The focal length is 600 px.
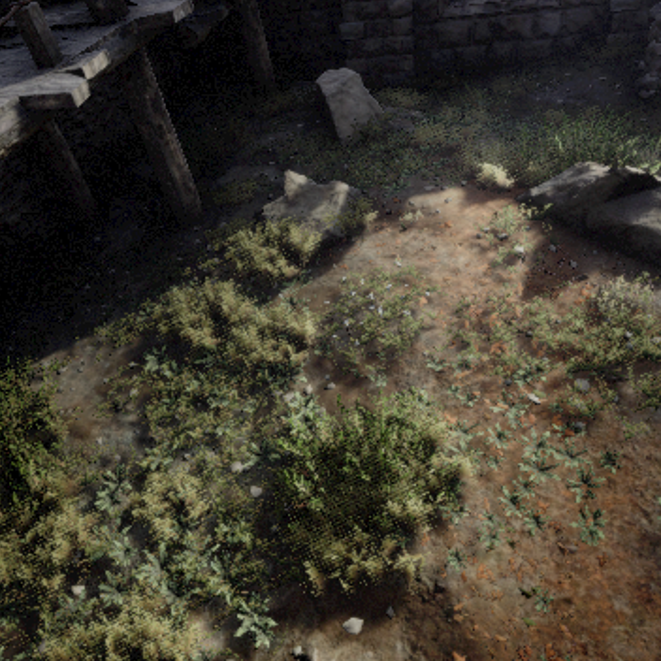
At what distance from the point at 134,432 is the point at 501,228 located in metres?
4.43

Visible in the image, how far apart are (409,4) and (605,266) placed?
7.67 meters

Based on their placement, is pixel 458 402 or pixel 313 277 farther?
pixel 313 277

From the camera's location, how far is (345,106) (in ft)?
30.0

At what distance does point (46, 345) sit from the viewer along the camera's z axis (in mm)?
6937

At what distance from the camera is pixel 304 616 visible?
4.20 m

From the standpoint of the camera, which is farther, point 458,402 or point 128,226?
point 128,226

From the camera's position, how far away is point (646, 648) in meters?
3.71

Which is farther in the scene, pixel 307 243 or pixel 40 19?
pixel 307 243

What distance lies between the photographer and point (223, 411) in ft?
18.2

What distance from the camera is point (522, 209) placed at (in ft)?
22.5

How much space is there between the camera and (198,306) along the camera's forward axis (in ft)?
21.1

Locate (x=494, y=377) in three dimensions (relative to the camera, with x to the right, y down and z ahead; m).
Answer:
(1.39, 0.41, 5.37)

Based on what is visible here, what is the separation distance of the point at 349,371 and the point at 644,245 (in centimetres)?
304

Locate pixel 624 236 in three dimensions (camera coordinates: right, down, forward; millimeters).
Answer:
(2810, -910, 6172)

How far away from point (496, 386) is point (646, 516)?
1.48 m

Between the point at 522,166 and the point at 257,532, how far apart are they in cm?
530

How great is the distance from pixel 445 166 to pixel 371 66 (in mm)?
5138

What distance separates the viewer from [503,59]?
12.0 meters

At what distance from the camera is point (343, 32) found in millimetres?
11914

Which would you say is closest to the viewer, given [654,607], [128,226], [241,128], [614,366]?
[654,607]

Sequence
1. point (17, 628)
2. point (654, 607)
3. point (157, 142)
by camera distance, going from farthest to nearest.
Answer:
1. point (157, 142)
2. point (17, 628)
3. point (654, 607)

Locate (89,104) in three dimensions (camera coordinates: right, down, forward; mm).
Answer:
(-4008, -3727, 9674)
